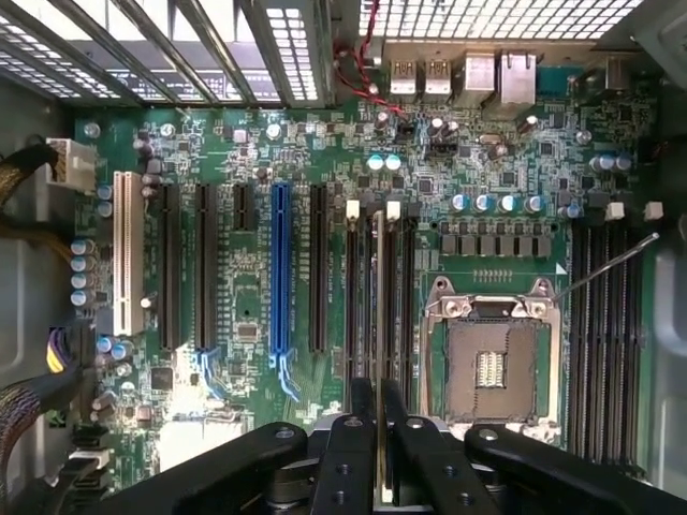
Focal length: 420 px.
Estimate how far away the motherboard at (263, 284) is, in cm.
22.8
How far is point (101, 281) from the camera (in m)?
0.231
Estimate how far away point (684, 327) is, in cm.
22.0
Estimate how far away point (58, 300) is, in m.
0.225
